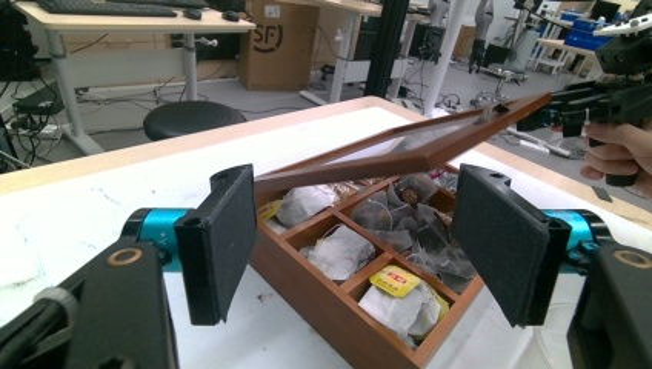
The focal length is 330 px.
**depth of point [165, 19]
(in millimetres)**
around 1306 millimetres

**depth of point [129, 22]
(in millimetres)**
around 1155 millimetres

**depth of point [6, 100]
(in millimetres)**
around 1858 millimetres

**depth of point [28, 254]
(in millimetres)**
around 269 millimetres

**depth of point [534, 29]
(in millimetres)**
around 3796 millimetres

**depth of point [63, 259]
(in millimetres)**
around 270 millimetres

